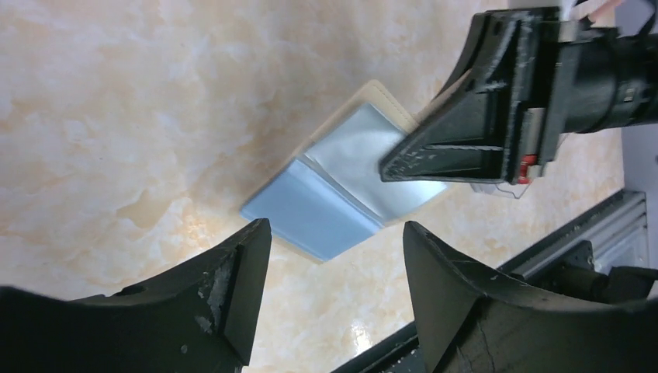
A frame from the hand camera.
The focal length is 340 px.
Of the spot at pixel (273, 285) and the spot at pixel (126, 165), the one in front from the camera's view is the spot at pixel (126, 165).
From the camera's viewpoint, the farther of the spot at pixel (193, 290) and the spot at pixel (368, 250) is the spot at pixel (368, 250).
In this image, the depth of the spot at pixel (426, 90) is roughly 408 mm.
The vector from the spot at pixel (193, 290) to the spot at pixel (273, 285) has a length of 282 mm.
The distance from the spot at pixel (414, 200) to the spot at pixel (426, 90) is 207 mm.
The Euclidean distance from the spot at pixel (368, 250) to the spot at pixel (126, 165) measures 259 mm.
